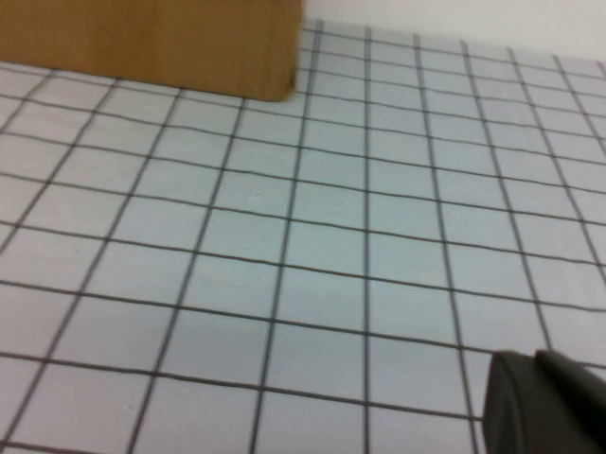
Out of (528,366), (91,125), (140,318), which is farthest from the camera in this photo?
(91,125)

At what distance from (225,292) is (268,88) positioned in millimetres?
198

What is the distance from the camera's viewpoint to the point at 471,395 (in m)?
0.274

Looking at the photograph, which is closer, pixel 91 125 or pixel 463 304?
pixel 463 304

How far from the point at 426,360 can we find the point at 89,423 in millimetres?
157

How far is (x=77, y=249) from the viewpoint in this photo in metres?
0.307

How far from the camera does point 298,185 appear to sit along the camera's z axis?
1.226 feet

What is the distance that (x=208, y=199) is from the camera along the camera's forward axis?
0.352 meters

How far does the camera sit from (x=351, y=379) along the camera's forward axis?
0.892 ft

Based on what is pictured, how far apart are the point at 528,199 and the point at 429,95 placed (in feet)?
0.456

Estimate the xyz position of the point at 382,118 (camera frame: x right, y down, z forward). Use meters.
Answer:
(0.063, -0.095, 0.449)

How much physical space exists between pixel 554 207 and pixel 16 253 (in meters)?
0.334

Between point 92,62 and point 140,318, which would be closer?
point 140,318

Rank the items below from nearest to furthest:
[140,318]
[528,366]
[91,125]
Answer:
[528,366], [140,318], [91,125]

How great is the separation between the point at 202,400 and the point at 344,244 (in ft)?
0.424

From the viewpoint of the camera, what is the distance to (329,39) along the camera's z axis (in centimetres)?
53.8

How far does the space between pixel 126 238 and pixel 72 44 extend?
190 mm

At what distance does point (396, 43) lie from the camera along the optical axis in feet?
1.808

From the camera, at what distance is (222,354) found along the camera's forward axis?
27.2 centimetres

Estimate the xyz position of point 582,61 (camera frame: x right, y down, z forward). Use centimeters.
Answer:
(28.3, -17.9, 58.1)

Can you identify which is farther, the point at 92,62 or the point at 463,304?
the point at 92,62

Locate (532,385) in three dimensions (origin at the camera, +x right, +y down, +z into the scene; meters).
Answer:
(0.039, 0.025, 0.099)

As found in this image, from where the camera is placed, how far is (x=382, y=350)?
0.287 meters
